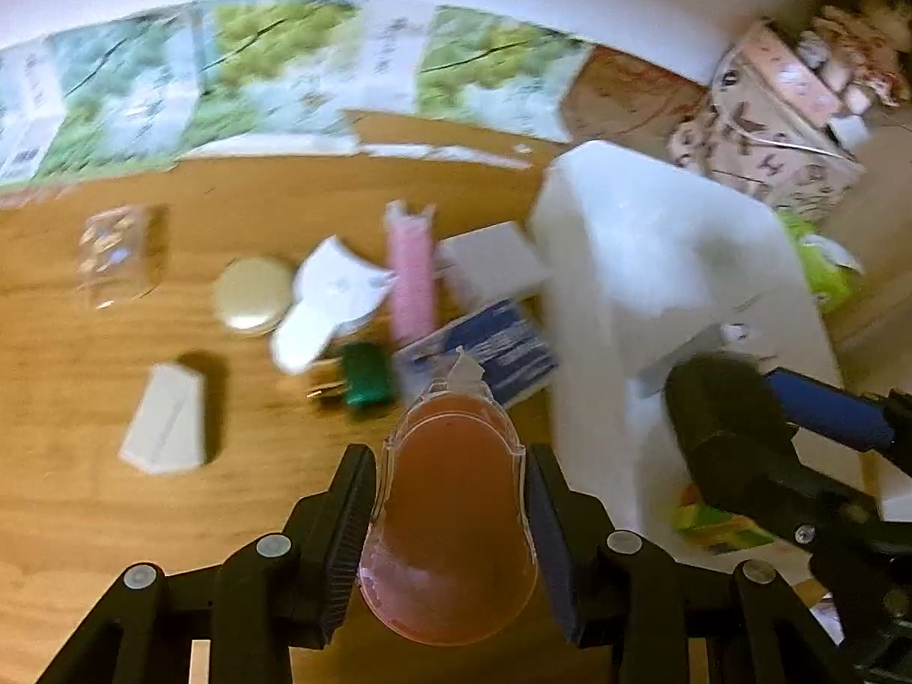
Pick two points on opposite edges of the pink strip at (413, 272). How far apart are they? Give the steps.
Real size ≈ 2.8 cm
Edge pixels: (391, 274), (436, 272)
Apparent size = √((436 − 391)² + (274 − 272)²) = 45 px
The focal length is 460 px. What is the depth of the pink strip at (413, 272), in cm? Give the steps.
Depth = focal length × real size / apparent size = 460 × 2.8 / 45 = 28.6 cm
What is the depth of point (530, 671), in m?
0.216
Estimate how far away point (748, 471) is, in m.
0.093
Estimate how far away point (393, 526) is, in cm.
10.9
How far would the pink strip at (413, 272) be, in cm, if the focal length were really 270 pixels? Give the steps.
Depth = focal length × real size / apparent size = 270 × 2.8 / 45 = 16.8 cm
